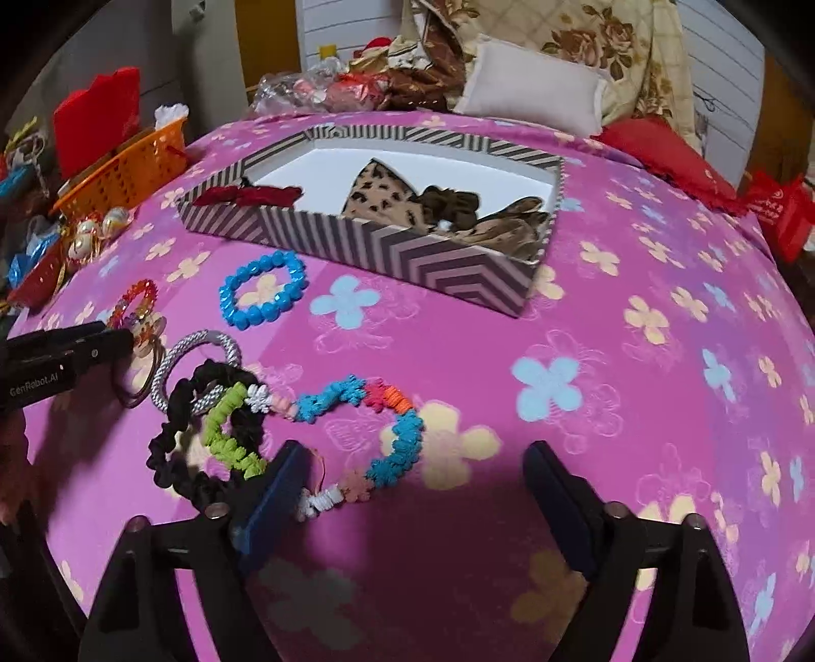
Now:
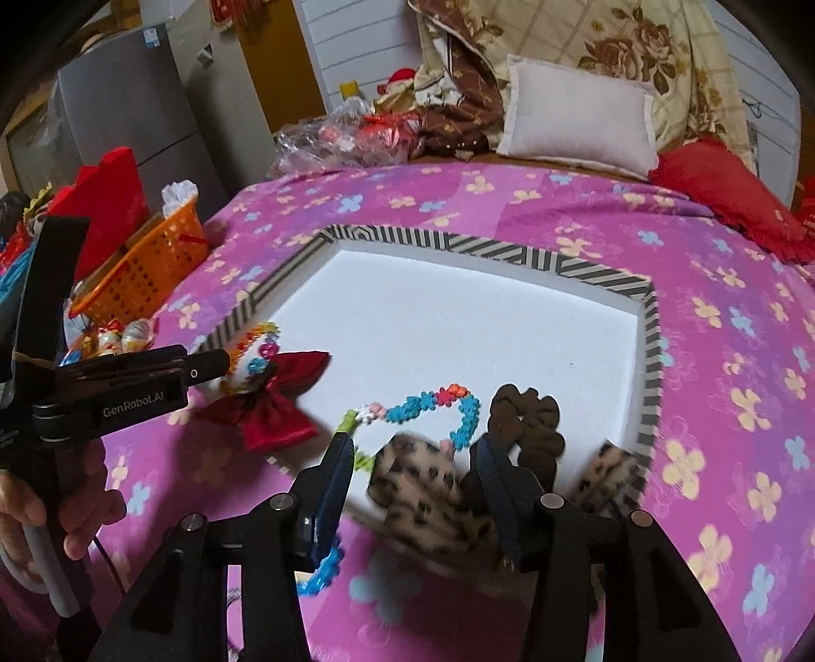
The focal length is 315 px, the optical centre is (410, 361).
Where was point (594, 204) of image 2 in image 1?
[528, 134]
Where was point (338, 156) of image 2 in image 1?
[309, 106]
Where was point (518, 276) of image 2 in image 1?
[459, 157]
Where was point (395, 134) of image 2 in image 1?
[365, 90]
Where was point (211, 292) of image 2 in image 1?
[193, 182]
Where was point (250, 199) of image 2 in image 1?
[228, 131]
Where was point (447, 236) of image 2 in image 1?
[405, 129]
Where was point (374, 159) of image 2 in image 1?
[342, 107]
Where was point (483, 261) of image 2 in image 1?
[431, 147]
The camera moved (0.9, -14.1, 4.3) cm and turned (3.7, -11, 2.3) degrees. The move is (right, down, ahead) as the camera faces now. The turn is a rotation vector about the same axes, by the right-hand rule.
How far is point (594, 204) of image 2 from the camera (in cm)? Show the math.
In image 1: (528, 134)
Lens distortion: too large to triangulate
Estimated depth ≈ 30.9 cm
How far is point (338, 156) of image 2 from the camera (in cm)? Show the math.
In image 1: (309, 106)
Lens distortion: too large to triangulate
Estimated depth ≈ 73.3 cm
